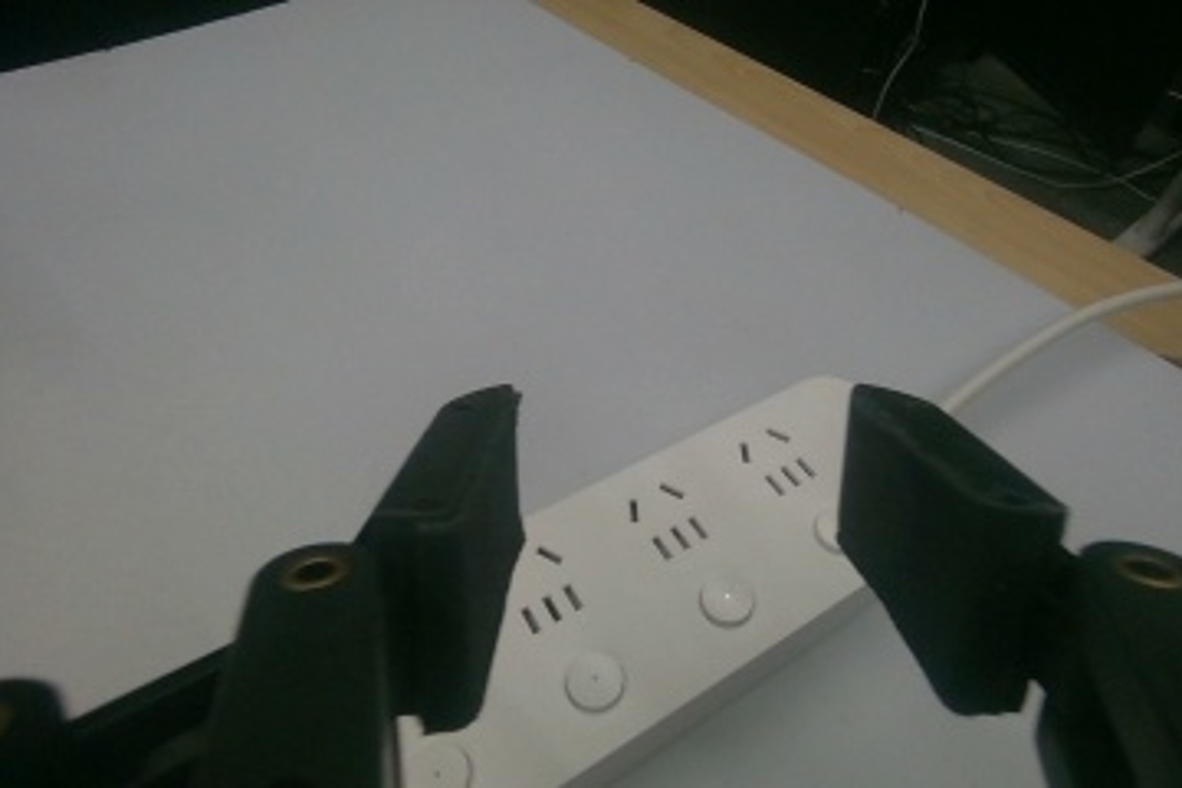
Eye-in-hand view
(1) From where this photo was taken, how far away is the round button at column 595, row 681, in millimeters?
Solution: 175 millimeters.
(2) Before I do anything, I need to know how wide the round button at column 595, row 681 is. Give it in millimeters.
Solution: Roughly 15 millimeters.
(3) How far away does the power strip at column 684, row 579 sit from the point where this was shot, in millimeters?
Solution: Looks like 195 millimeters.
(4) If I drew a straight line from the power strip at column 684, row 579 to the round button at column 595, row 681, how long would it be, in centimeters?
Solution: Around 3.7 centimeters, point to point.
